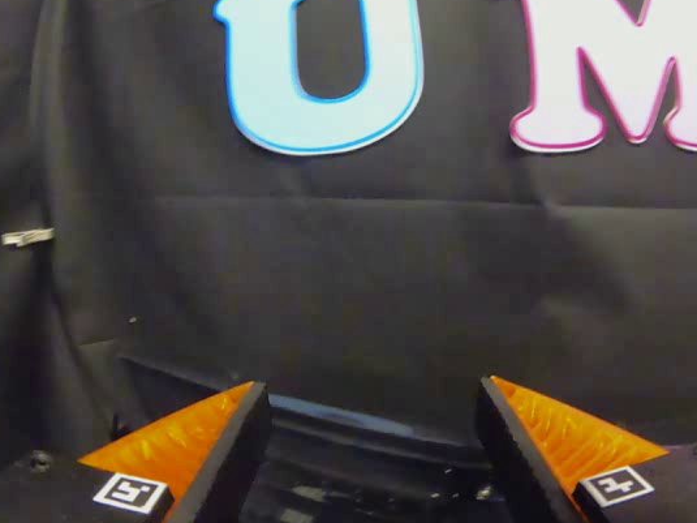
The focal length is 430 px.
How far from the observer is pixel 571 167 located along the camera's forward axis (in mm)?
456

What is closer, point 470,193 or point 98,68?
point 470,193

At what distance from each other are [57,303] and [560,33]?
3.383 ft

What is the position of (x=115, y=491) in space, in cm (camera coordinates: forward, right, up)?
(7.2, -5.3, -6.1)

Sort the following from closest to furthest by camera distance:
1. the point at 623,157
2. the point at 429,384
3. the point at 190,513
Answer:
the point at 190,513
the point at 623,157
the point at 429,384

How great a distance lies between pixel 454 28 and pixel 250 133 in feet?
1.081

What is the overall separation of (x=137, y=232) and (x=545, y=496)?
767 mm

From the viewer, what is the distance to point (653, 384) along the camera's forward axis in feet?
1.580

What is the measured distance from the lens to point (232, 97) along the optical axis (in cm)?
57.3

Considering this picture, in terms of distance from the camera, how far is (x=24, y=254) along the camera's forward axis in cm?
68.8

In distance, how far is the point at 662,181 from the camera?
1.371ft

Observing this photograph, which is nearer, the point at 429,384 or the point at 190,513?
the point at 190,513

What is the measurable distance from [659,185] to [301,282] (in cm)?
51.5

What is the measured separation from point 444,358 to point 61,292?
74.9cm

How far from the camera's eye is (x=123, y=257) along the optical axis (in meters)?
0.736

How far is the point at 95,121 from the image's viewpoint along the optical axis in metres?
0.670

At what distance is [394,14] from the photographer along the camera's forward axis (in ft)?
1.526

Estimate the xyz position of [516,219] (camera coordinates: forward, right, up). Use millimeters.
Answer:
(497, 208, 56)

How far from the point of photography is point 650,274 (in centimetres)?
45.2

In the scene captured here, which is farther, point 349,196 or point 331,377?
point 331,377

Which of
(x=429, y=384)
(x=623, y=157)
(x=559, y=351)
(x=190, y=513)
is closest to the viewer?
(x=190, y=513)

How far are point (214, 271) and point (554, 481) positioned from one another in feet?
2.126

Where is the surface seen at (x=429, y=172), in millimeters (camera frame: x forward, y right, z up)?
(518, 101, 127)
